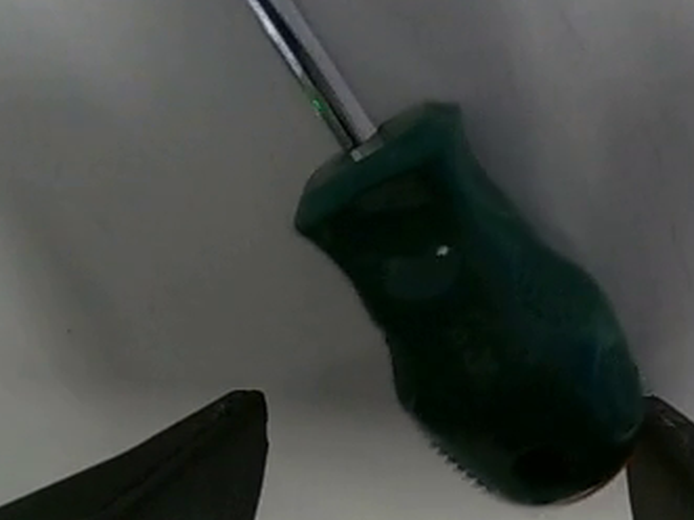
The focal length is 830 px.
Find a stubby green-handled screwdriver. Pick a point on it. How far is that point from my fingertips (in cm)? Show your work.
Where the fingertips would meet: pixel (441, 413), depth ≈ 14.9 cm
Stubby green-handled screwdriver: pixel (516, 374), depth ≈ 11.5 cm
Ahead = object depth − fingertip depth = 11.5 − 14.9 = -3.4 cm
Right of the fingertips ≈ 1.2 cm
Down from the fingertips ≈ -0.9 cm
Total distance = √(ahead² + right² + down²) = √((-3.4)² + 1.2² + (-0.9)²) = 3.7 cm
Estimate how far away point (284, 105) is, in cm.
12.2
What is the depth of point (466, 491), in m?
0.17
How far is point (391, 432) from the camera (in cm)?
16.2
